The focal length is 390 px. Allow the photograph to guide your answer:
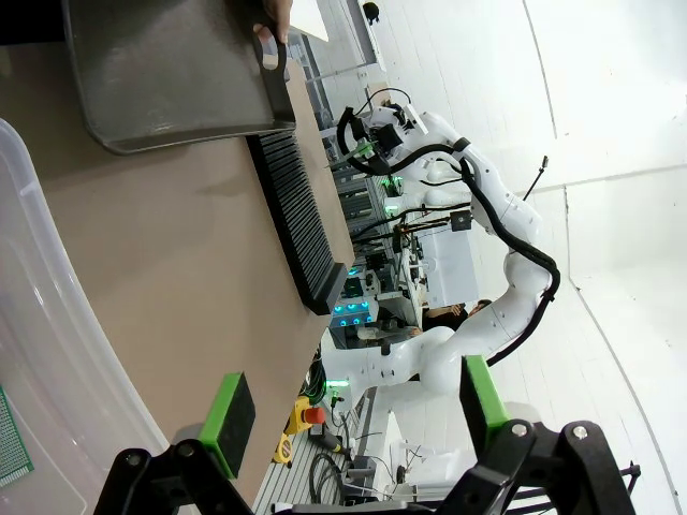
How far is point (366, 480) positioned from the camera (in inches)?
41.77

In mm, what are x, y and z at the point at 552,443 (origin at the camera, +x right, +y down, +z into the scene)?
(59, 51, 90)

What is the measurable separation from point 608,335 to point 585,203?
1.635 metres

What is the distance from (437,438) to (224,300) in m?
3.406

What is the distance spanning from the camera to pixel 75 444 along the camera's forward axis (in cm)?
23.6

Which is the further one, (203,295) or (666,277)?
(666,277)

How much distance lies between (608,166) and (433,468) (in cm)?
425.7

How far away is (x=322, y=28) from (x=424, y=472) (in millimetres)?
1703

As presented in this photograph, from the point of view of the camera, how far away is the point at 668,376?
2642 mm

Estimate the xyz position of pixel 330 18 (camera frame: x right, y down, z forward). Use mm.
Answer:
(-130, -2468, 3393)

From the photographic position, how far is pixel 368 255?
2839mm

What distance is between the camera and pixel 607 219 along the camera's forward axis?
4.109 m

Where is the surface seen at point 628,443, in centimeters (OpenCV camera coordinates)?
(234.3, 148.1, 232.5)

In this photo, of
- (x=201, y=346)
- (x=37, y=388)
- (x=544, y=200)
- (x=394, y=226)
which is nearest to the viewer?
(x=37, y=388)

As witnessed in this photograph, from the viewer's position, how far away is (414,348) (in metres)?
1.043

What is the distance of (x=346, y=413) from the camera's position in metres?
1.118

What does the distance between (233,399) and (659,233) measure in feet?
19.067

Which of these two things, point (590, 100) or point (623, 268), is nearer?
point (590, 100)

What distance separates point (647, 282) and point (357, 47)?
444.2 centimetres

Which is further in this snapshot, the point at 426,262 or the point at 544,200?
the point at 544,200

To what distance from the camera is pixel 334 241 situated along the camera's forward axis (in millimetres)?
939

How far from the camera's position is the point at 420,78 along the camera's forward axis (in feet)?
12.437

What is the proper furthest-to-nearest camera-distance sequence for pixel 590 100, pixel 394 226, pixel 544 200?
pixel 544 200 > pixel 590 100 > pixel 394 226
